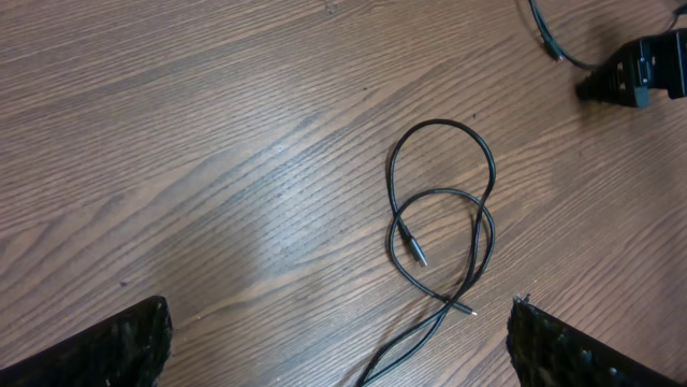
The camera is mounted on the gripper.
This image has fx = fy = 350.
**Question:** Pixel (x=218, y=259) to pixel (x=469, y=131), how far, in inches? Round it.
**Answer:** roughly 11 in

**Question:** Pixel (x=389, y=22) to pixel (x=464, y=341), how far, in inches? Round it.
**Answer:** roughly 14 in

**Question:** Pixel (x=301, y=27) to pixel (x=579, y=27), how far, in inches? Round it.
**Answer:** roughly 14 in

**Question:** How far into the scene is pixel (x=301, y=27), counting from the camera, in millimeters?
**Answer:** roughly 350 mm

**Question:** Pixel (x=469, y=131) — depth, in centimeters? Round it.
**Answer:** roughly 38 cm

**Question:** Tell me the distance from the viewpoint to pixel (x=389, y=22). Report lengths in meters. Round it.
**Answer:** roughly 0.37 m

